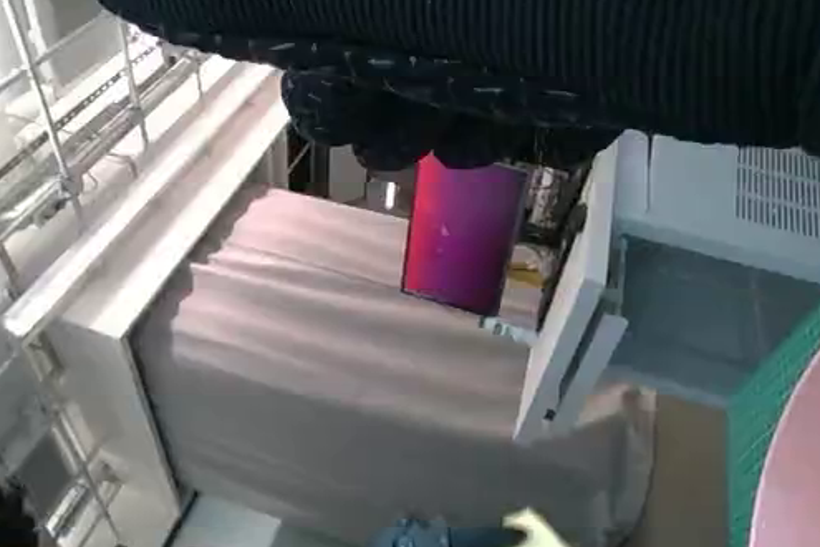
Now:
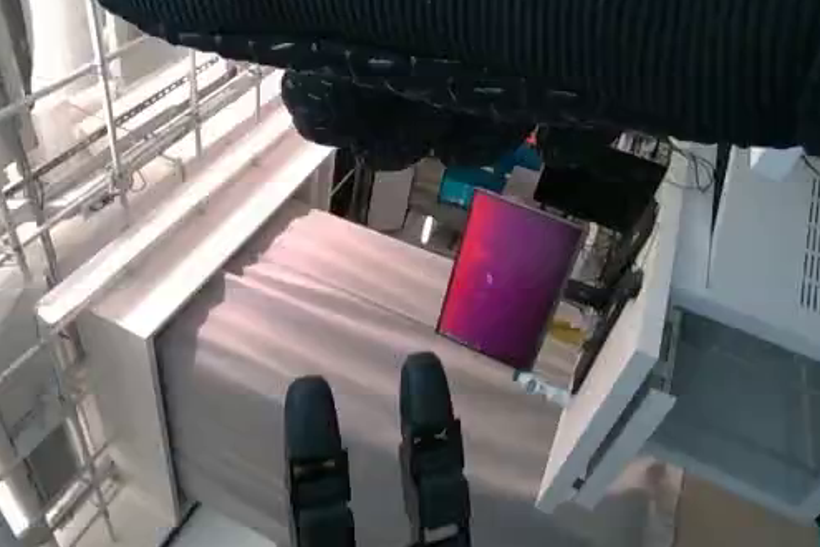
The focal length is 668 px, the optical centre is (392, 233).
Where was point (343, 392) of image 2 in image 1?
[325, 363]
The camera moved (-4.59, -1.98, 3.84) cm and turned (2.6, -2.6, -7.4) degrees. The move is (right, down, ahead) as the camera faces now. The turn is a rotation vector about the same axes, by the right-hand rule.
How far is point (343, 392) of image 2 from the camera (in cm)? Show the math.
Match in image 1: (325, 363)
Lens distortion: small
With the camera's turn undone = (325, 363) rotated by (-2.6, 2.6, 7.4) degrees = (337, 386)
Parallax in x = 337 - 343 = -6 px, too small to triangulate
Depth ≈ 329.3 cm
